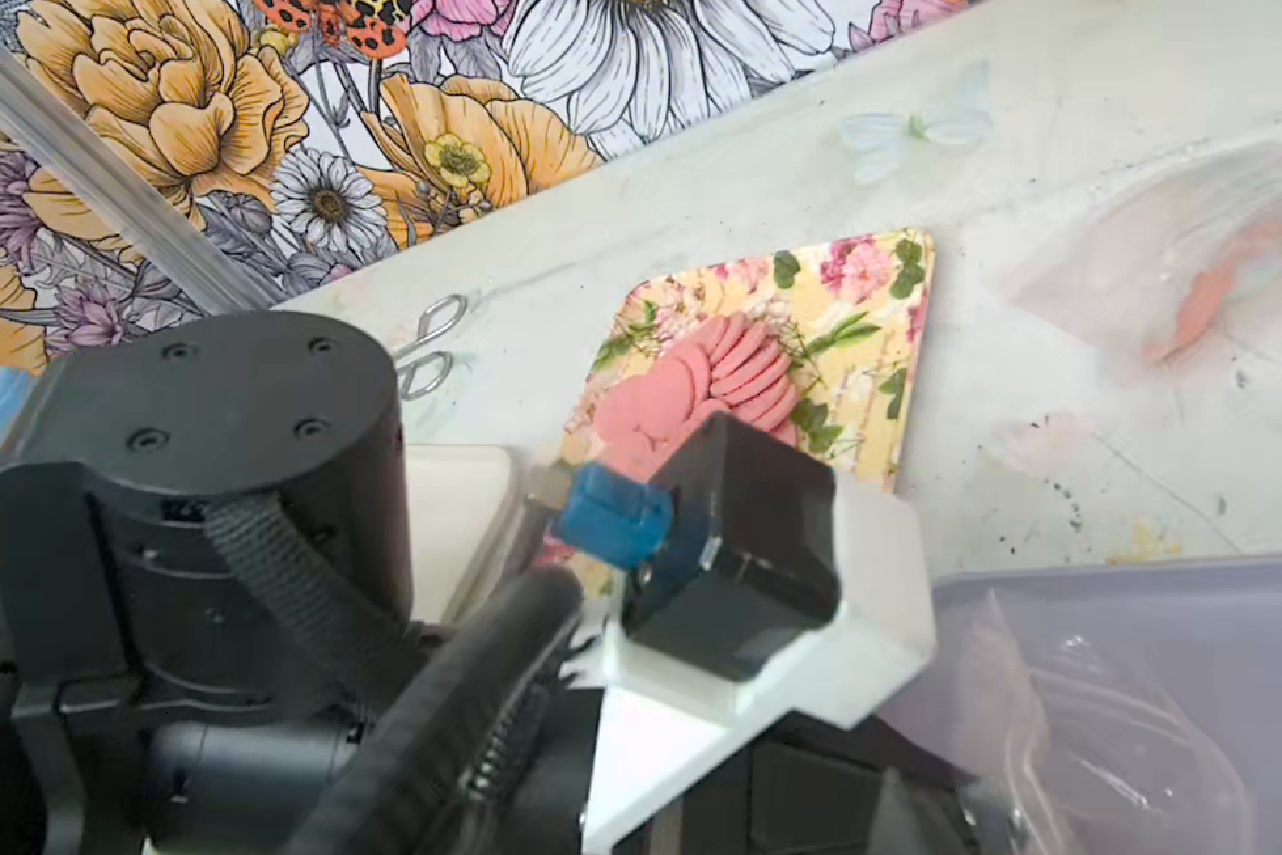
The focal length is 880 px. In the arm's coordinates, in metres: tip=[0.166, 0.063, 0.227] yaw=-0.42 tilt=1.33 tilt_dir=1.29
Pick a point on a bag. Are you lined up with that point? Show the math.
Bag: pixel (1128, 799)
Where the gripper would land if lowered vertically: below the image
Error right in the image ~ 0.030 m
Error up in the image ~ 0.076 m
Image right, in the arm's axes = (cos(yaw), sin(yaw)) = (cos(-0.42), sin(-0.42)) = (0.913, -0.408)
Image up, in the arm's axes = (-sin(yaw), cos(yaw)) = (0.408, 0.913)
Move = error right * image right + error up * image up = 0.030 * (0.913, -0.408) + 0.076 * (0.408, 0.913) = (0.058, 0.057) m
Goal = tip + move = (0.166, 0.063) + (0.058, 0.057) = (0.224, 0.120) m
Length of the move = sqrt(0.058**2 + 0.057**2) = 0.081 m
Lined up (within 0.02 m)? 0.081 >= 0.02, so no
